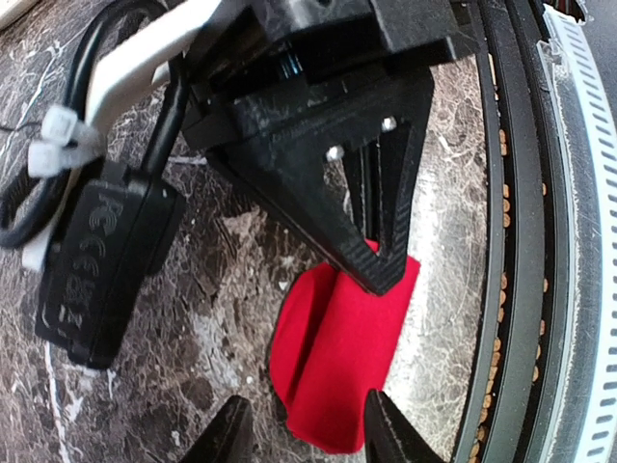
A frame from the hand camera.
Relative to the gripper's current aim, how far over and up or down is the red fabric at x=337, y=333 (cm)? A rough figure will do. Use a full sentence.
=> Aiming the tool tip at the red fabric at x=337, y=333 without moving forward requires 1 centimeter to the right and 0 centimeters up.
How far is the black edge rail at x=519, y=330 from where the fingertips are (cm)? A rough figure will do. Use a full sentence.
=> Distance from the claw tips to the black edge rail at x=519, y=330 is estimated at 12 centimeters.
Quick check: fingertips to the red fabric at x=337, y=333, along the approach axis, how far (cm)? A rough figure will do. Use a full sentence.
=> Only counting the approach direction, the red fabric at x=337, y=333 is forward of the fingertip plane by 3 centimeters.
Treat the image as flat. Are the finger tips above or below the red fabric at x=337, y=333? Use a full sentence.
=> In the image, the finger tips are below the red fabric at x=337, y=333.
